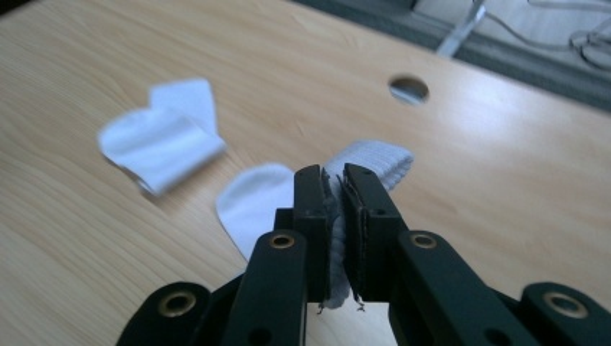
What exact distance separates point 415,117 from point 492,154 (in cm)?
9.0

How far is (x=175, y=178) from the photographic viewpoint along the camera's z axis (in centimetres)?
29.7

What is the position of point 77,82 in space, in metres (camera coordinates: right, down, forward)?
(-0.277, -0.109, 0.377)

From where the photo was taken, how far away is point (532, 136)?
0.350 m

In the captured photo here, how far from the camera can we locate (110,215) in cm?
28.8

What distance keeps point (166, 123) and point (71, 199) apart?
0.114 meters

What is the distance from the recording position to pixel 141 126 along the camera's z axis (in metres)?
0.331

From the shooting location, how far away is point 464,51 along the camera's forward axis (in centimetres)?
76.1

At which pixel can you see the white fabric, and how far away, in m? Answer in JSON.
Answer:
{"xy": [252, 201], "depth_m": 0.294}

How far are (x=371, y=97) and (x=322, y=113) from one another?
0.065 meters

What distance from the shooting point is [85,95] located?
0.366 metres

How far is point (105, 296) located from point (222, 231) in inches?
4.08

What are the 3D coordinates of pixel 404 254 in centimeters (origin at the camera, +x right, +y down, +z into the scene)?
(2.2, 1.8, 6.8)

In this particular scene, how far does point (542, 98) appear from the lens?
38.1 cm

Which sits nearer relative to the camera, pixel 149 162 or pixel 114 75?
pixel 149 162

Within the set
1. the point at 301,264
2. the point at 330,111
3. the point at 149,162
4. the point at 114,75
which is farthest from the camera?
the point at 114,75

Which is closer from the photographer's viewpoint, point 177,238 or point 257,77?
point 177,238

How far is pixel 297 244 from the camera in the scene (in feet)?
0.231
